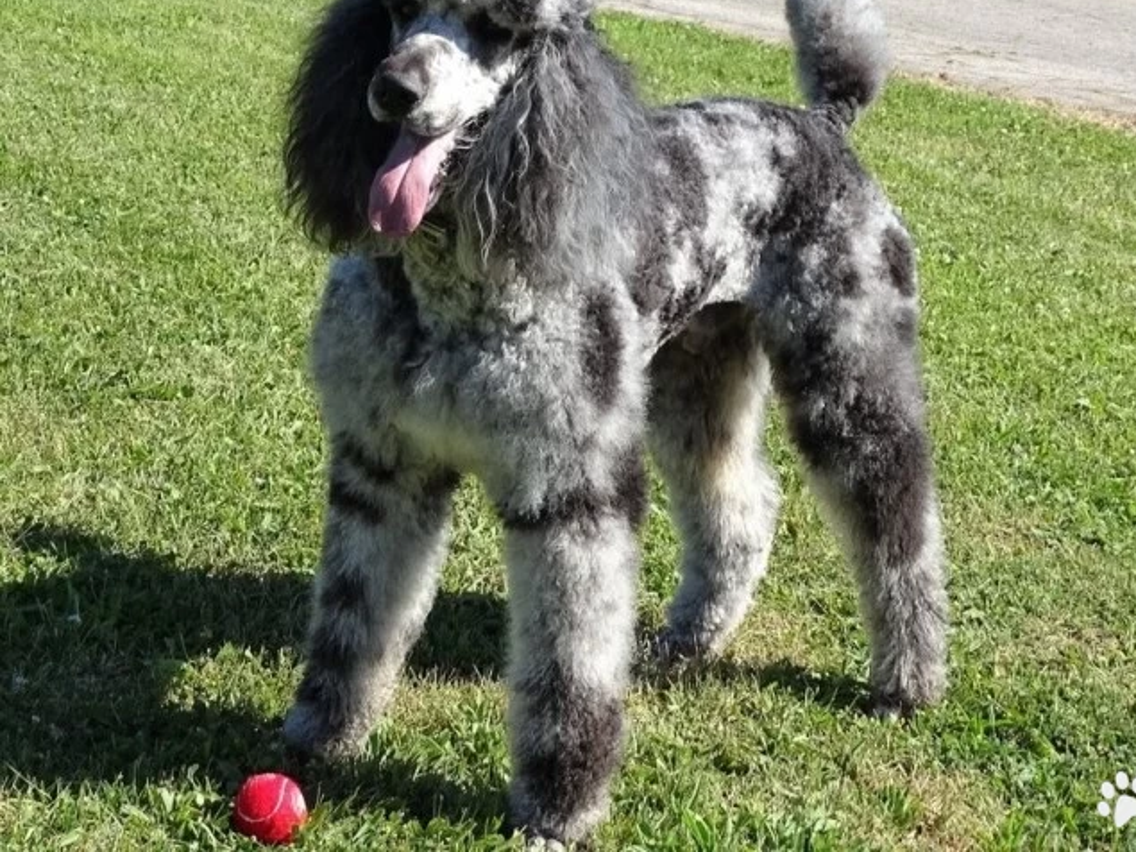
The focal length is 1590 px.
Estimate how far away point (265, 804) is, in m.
3.60
